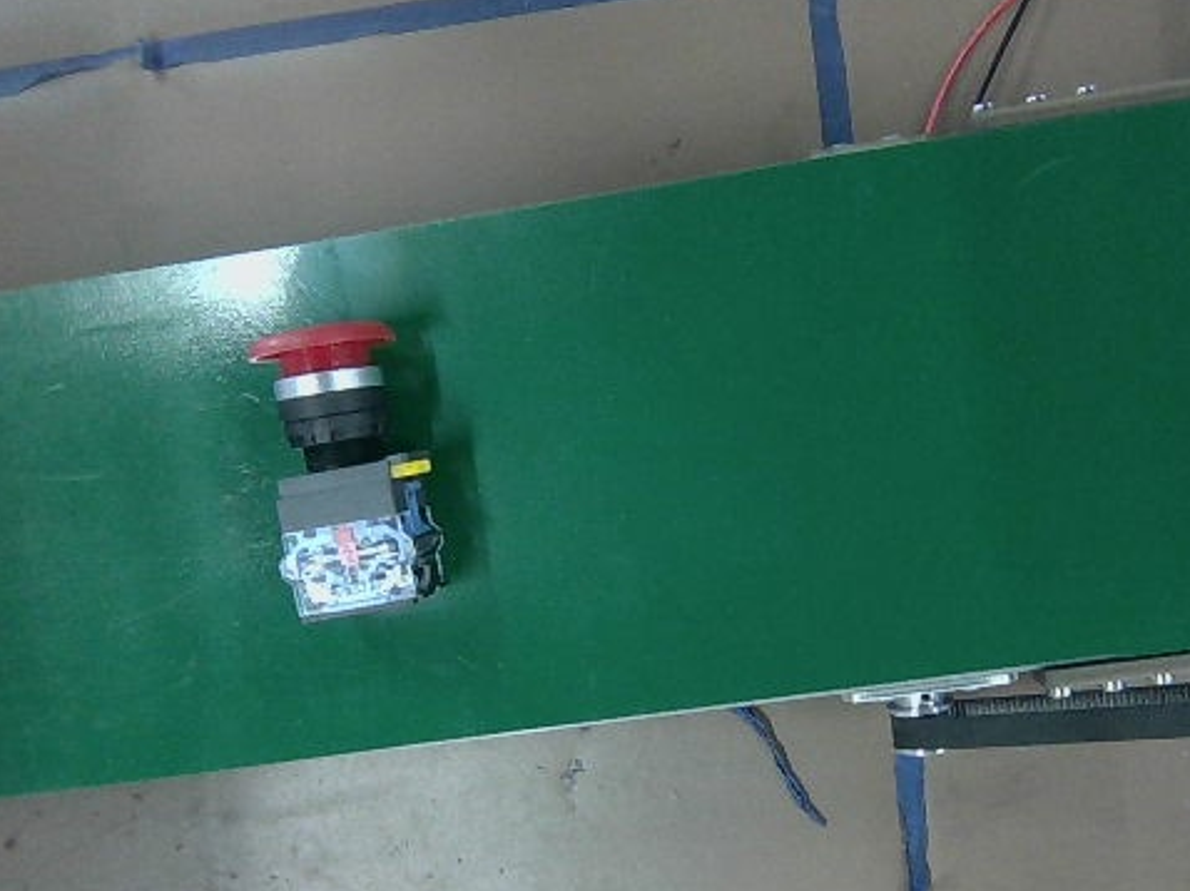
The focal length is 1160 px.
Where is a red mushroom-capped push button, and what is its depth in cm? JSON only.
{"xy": [329, 347], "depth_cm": 32.4}
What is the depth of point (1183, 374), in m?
0.32
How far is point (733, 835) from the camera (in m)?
0.41
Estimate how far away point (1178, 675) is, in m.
0.33
